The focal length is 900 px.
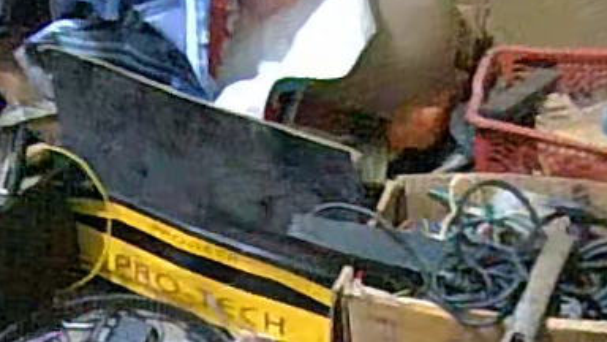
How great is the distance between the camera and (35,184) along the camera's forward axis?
3.631 ft

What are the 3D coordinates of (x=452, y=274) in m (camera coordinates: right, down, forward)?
(0.137, 0.097, 0.849)

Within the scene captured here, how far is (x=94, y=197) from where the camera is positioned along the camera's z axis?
1122 millimetres

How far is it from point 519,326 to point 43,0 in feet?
2.26

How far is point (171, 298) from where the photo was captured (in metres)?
1.13

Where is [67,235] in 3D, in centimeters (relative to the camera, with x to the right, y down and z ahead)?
(-30.6, 8.2, 113.9)

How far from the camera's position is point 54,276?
1148 mm

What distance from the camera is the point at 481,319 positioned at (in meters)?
0.81

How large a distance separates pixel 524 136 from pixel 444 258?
8.68 inches

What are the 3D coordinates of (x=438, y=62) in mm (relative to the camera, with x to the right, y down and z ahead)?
(153, -123, 1082)

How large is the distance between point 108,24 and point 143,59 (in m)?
0.05

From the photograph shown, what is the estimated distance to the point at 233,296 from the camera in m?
1.10

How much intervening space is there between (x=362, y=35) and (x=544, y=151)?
240 millimetres

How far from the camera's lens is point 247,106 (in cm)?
94.7

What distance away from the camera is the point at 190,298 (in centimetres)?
111.5

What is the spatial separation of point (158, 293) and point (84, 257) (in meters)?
0.11

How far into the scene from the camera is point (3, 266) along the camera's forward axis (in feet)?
3.68
